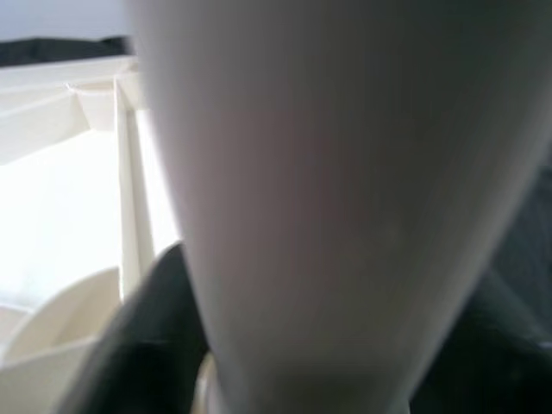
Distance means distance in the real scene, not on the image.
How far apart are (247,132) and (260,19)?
0.053 feet

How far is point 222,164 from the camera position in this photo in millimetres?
59

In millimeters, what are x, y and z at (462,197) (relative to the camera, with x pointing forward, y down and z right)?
(65, -1, 35)

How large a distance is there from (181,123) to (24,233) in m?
0.144

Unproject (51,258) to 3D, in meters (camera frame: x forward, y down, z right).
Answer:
(0.149, 0.023, -0.096)

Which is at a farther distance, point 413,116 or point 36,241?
point 36,241

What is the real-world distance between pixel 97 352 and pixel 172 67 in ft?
0.166

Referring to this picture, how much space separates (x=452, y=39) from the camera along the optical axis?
0.154ft

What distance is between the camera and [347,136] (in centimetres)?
5.1

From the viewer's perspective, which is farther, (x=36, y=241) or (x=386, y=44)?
(x=36, y=241)

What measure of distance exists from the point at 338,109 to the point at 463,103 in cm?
2.0

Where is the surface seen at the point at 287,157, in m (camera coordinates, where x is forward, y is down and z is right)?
(0.054, -0.007, 0.002)

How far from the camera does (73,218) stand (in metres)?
0.168

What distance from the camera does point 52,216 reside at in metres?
0.170

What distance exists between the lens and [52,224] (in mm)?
165

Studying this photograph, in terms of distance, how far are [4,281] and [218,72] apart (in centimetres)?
14.0

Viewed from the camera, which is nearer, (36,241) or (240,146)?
(240,146)

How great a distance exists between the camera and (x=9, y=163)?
0.674 ft

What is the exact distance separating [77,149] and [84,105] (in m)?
0.042

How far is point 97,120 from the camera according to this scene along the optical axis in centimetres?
23.5

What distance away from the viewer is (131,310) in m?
0.063
